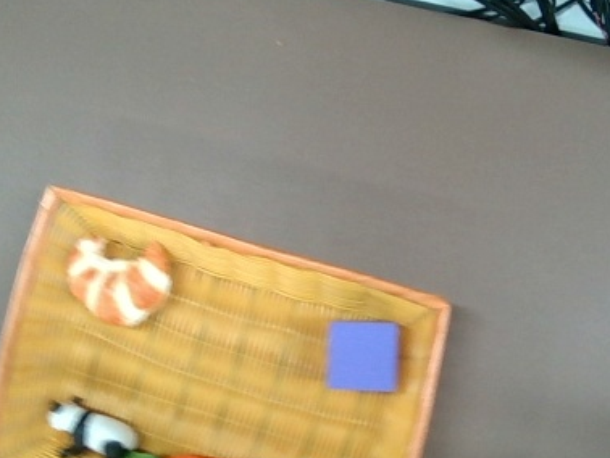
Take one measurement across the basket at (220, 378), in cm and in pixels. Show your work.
Actual size: about 40.1 cm
Edge pixels: (2, 336), (419, 457)
Size in the image = sqrt((419 - 2)^2 + (457 - 336)^2) = 434 px
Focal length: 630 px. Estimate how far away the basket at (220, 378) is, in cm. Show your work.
Distance from the camera = focal length * actual size / size in the image = 630 * 40.1 / 434 = 58.2 cm
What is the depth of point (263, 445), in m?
0.62
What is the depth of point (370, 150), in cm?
63.8
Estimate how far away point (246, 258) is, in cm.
58.7
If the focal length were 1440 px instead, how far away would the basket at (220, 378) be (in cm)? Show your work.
Distance from the camera = focal length * actual size / size in the image = 1440 * 40.1 / 434 = 133.1 cm
